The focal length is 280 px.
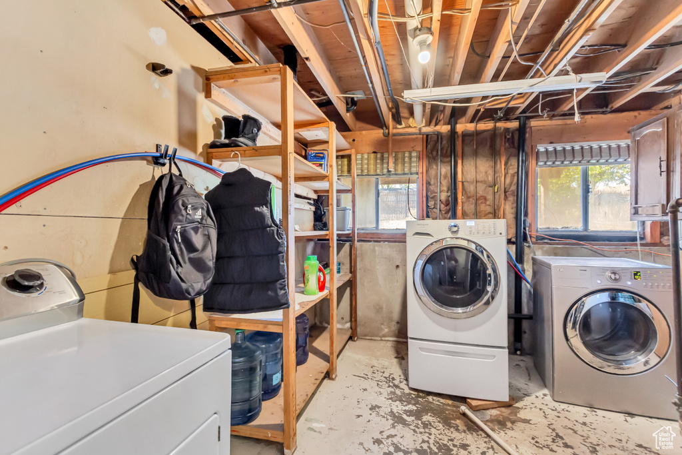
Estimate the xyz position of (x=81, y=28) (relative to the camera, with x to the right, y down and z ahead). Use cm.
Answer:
(-87, -67, 93)

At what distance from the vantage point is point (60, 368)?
53 cm

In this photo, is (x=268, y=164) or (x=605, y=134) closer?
(x=268, y=164)

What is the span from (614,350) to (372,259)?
1.92m

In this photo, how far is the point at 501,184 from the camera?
274cm

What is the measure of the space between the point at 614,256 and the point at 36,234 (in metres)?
3.71

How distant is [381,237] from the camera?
302cm

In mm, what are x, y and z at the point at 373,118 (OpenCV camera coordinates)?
(373, -1235, 3139)

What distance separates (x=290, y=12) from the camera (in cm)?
148

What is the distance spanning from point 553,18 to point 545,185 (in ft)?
5.10

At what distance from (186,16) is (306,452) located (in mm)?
2310

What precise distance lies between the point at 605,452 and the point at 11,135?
284 centimetres

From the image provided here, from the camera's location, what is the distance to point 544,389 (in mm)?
2049

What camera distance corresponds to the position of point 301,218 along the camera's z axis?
8.78 ft

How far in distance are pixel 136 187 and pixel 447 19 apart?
6.44 feet

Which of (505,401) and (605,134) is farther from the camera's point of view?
(605,134)

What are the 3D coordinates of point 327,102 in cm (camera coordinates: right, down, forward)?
(-13, -116, 257)

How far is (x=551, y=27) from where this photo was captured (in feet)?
5.96

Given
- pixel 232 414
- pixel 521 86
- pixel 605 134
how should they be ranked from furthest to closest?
pixel 605 134
pixel 521 86
pixel 232 414

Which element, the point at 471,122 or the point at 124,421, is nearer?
the point at 124,421

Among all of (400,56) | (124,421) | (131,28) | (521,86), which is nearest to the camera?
(124,421)

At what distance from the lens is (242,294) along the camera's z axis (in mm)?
1306

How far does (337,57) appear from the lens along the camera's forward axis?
7.02ft
